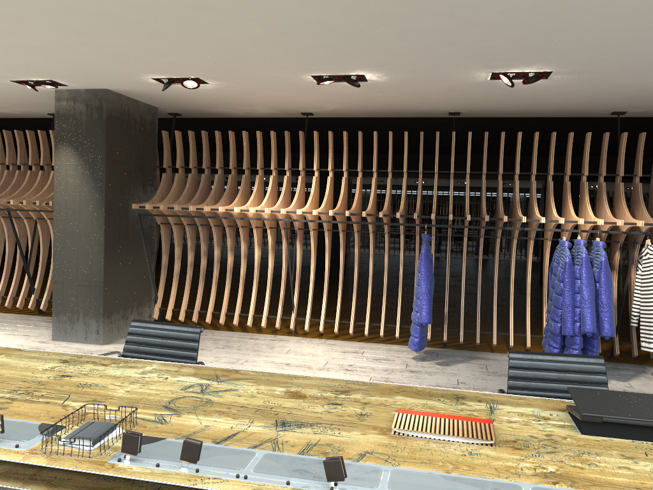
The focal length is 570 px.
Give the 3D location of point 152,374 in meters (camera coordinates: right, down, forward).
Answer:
(-0.82, 0.66, 2.67)

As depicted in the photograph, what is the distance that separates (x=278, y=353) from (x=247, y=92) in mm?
2807

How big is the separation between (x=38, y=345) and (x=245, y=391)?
4555mm

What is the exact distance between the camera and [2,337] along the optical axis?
21.0 feet

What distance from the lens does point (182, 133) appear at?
1064cm

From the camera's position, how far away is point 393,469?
1756mm

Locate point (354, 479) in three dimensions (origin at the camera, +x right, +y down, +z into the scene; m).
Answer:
(0.08, 0.73, 1.68)

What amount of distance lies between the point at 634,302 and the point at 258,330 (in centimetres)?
431

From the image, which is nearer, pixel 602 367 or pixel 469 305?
pixel 602 367

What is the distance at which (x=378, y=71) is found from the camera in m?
4.92

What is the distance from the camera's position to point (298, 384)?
2.60m

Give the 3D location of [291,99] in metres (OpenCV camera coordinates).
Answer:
(-0.39, -1.52, 6.31)

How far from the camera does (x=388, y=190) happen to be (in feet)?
21.9

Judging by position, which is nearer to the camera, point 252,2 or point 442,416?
point 442,416

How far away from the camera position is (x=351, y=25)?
12.3ft

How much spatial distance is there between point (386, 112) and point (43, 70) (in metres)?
3.77

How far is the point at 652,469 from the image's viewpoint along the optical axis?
183 centimetres

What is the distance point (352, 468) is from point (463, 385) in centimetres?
366

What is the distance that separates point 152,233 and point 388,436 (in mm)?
5694

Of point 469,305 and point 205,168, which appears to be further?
point 469,305

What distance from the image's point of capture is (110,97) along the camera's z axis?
6138mm

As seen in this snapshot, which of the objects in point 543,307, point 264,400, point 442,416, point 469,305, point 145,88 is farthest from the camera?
point 469,305

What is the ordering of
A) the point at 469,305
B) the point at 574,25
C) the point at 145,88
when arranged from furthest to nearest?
the point at 469,305 > the point at 145,88 > the point at 574,25
